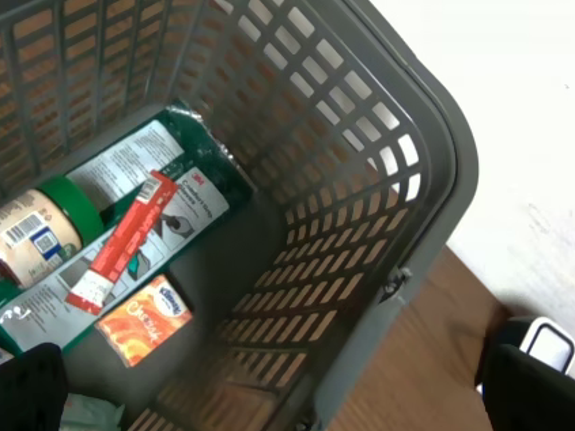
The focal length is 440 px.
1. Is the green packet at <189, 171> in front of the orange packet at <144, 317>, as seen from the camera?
no
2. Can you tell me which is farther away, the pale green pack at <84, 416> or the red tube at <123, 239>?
red tube
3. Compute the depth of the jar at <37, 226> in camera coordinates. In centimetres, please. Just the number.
34.6
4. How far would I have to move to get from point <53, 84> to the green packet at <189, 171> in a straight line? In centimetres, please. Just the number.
18.3
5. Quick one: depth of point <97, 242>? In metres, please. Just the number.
0.424
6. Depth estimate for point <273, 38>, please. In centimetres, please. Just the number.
39.1
